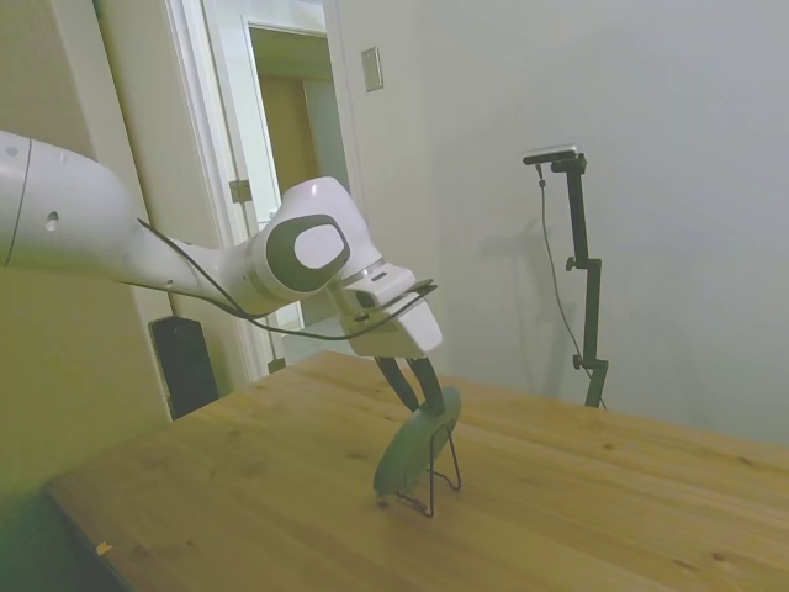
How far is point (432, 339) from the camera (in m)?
0.584
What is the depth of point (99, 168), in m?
0.420
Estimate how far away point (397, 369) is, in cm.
71.2
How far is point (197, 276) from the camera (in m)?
0.577
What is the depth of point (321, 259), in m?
0.551
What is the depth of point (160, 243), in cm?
54.7
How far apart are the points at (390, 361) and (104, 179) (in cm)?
42.8
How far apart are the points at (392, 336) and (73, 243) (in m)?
0.354
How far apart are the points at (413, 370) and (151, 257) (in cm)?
34.1
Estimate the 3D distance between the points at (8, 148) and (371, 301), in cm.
36.2
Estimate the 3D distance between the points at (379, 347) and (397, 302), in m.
0.107
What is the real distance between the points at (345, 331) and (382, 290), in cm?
17.7
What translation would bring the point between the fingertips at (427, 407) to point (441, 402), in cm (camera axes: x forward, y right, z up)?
-4.0, 1.7, 1.6
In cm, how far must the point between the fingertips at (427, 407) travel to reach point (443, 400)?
4.8
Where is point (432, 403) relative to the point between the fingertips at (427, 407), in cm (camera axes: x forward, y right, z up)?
-4.6, 0.3, 1.6
